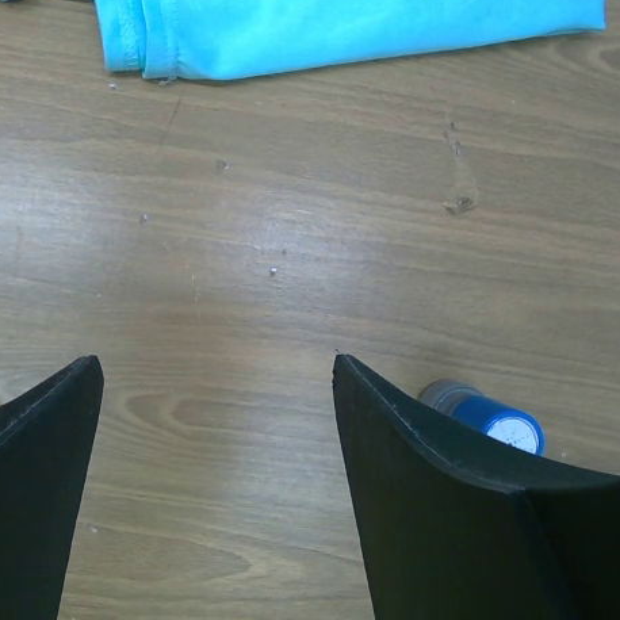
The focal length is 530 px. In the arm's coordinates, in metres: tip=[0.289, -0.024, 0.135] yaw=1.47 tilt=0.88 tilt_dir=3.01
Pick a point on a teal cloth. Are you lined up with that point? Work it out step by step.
Teal cloth: pixel (219, 25)
Where the gripper would land if lowered straight down: (216, 339)
Error right in the image ~ 0.004 m
Error up in the image ~ 0.152 m
Image right, in the arm's axes = (cos(yaw), sin(yaw)) = (cos(1.47), sin(1.47)) = (0.101, 0.995)
Image up, in the arm's axes = (-sin(yaw), cos(yaw)) = (-0.995, 0.101)
Move = error right * image right + error up * image up = 0.004 * (0.101, 0.995) + 0.152 * (-0.995, 0.101) = (-0.151, 0.019) m
Goal = tip + move = (0.289, -0.024) + (-0.151, 0.019) = (0.138, -0.005) m
Distance to move = sqrt((-0.151)**2 + 0.019**2) = 0.152 m
Lined up (within 0.02 m)? 0.152 >= 0.02, so no
